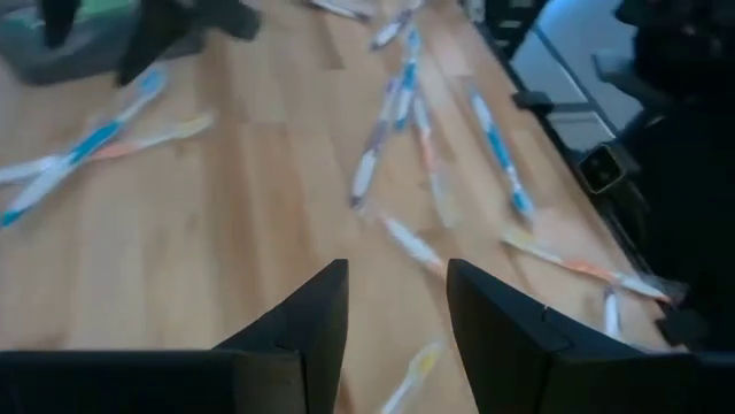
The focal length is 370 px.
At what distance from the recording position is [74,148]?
30.5 centimetres

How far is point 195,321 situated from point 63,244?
117 millimetres

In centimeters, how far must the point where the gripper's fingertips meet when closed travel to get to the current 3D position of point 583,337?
5.4

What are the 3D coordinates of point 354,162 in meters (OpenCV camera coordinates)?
(-0.016, -0.048, 0.378)

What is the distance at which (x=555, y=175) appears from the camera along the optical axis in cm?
43.4

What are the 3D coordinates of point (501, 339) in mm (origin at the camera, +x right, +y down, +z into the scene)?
(26, 26, 73)

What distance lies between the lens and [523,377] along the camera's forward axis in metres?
0.07

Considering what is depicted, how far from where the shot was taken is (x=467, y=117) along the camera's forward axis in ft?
1.49

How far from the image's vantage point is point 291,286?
296 millimetres

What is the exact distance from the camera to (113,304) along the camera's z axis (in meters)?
0.26

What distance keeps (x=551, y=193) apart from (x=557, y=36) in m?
2.51

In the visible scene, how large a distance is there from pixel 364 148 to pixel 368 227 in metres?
0.09

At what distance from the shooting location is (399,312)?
305mm

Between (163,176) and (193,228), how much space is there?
0.06 metres

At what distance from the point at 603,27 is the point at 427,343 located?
3152 millimetres

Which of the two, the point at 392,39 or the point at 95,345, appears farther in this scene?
the point at 392,39

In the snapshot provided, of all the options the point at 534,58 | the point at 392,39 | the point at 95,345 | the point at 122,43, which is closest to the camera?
the point at 95,345

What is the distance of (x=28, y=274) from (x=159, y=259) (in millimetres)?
83

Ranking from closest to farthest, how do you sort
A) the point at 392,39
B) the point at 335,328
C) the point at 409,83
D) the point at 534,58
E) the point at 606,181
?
the point at 335,328, the point at 606,181, the point at 409,83, the point at 392,39, the point at 534,58

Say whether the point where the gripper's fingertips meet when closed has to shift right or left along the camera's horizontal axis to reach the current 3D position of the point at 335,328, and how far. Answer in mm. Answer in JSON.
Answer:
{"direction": "left", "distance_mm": 17}

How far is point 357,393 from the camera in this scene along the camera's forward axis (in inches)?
10.49

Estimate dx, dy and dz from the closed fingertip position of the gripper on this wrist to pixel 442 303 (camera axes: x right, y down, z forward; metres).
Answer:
(0.052, 0.060, 0.208)

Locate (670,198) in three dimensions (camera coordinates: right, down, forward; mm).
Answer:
(327, -13, 401)

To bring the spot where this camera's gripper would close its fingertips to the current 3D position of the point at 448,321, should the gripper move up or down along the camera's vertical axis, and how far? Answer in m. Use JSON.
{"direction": "down", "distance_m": 0.074}

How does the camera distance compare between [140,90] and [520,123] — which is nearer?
[140,90]

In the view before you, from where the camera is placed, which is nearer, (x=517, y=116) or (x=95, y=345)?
(x=95, y=345)

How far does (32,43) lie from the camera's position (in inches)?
12.40
